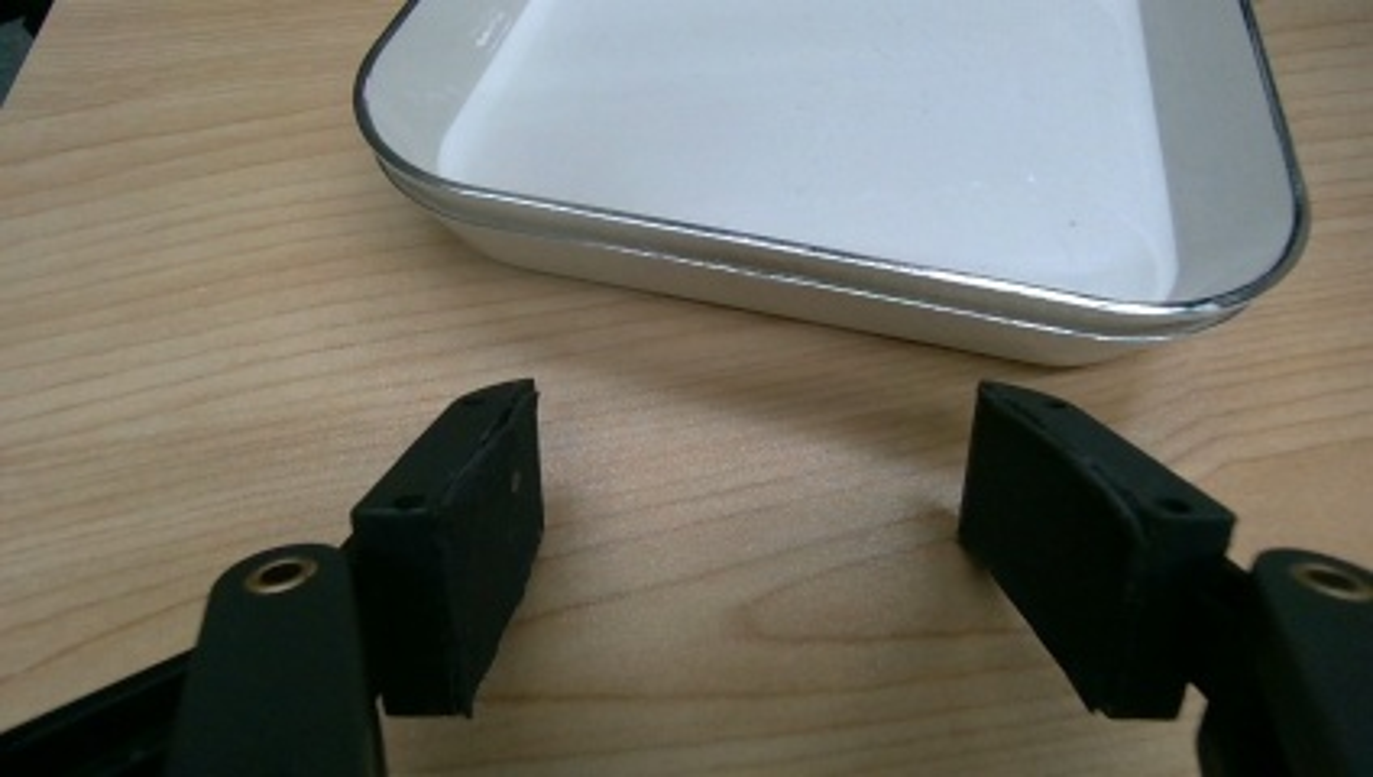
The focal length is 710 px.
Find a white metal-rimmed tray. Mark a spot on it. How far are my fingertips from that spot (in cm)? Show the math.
Where the fingertips would meet: at (746, 435), depth ≈ 11.4 cm
White metal-rimmed tray: at (840, 147), depth ≈ 14.8 cm
Ahead = object depth − fingertip depth = 14.8 − 11.4 = 3.4 cm
Right of the fingertips ≈ 2.3 cm
Down from the fingertips ≈ -5.8 cm
Distance = √(ahead² + right² + down²) = √(3.4² + 2.3² + (-5.8)²) = 7.1 cm
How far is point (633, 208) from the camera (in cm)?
14.0
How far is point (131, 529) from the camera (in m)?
0.11
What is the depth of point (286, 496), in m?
0.12
